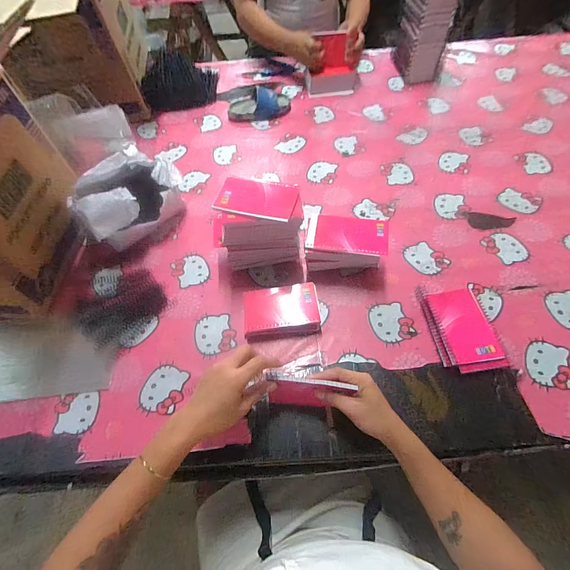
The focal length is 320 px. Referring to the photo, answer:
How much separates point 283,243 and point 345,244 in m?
0.113

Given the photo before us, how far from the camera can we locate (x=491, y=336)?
1.718 ft

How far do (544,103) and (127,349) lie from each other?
123.0cm

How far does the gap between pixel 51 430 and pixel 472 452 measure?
665mm

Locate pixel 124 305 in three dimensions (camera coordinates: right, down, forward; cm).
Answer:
(-31.7, 4.4, 61.4)

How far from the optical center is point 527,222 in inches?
27.03

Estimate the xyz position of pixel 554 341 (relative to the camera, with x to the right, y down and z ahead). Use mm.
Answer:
(464, 101, 543)

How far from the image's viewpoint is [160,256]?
0.683 meters

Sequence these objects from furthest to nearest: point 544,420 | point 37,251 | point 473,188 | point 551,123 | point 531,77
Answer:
point 531,77
point 551,123
point 473,188
point 37,251
point 544,420

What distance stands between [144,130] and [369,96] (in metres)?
0.659

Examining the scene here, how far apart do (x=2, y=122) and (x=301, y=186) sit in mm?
555

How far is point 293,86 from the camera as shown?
1.050 meters

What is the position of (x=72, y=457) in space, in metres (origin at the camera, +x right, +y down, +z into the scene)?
(-0.338, 0.274, 0.472)

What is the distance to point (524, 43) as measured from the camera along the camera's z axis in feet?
3.669

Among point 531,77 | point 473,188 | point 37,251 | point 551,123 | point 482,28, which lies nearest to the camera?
point 37,251

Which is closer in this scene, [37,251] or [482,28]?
[37,251]

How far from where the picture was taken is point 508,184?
75.6cm

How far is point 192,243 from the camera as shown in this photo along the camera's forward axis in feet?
2.296

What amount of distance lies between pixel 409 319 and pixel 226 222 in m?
0.368

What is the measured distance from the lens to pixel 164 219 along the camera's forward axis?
2.234 feet

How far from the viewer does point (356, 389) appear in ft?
1.399

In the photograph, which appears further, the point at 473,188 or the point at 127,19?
the point at 127,19

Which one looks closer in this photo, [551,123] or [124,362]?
[124,362]
